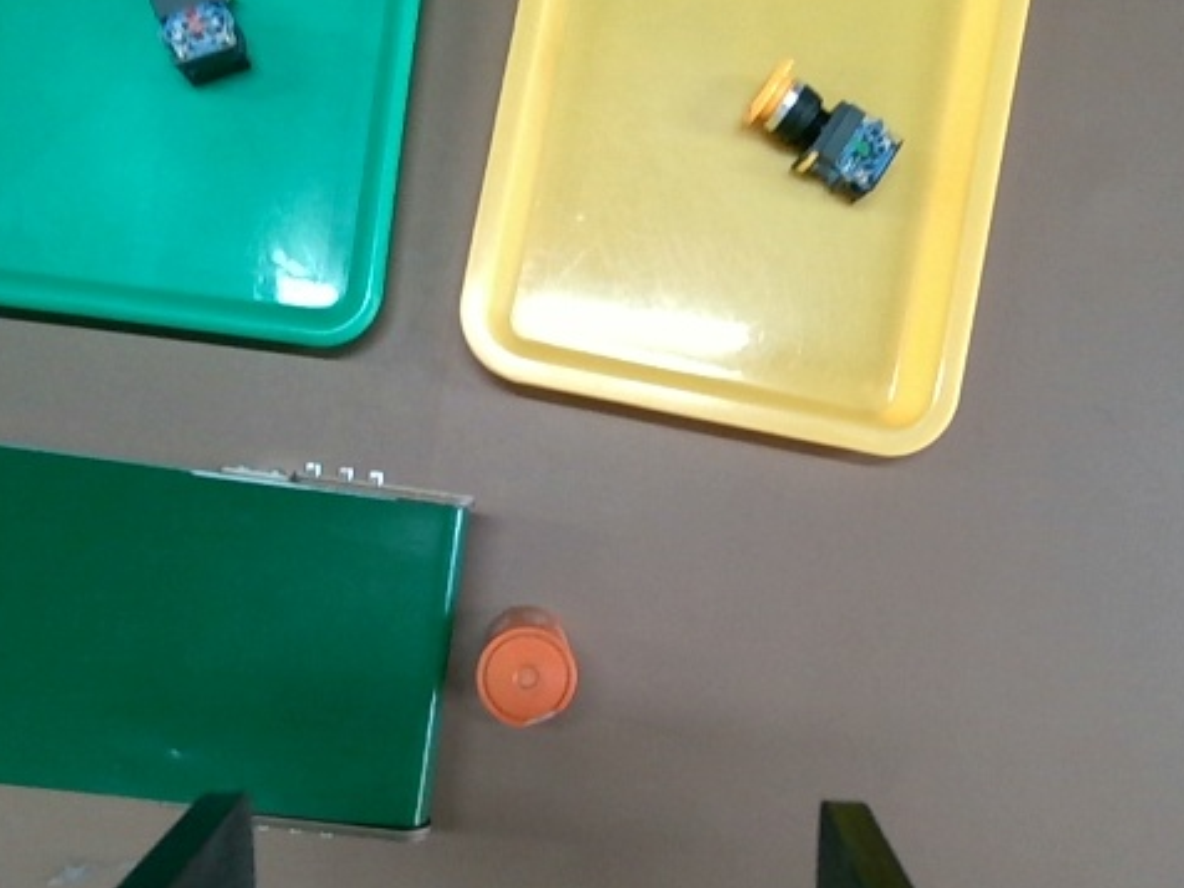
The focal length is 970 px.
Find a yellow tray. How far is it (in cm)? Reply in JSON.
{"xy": [655, 259], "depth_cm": 52.1}
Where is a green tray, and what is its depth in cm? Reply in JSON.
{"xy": [50, 172], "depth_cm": 49.5}
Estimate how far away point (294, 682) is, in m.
0.43
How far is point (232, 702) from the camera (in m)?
0.43
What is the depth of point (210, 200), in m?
0.50
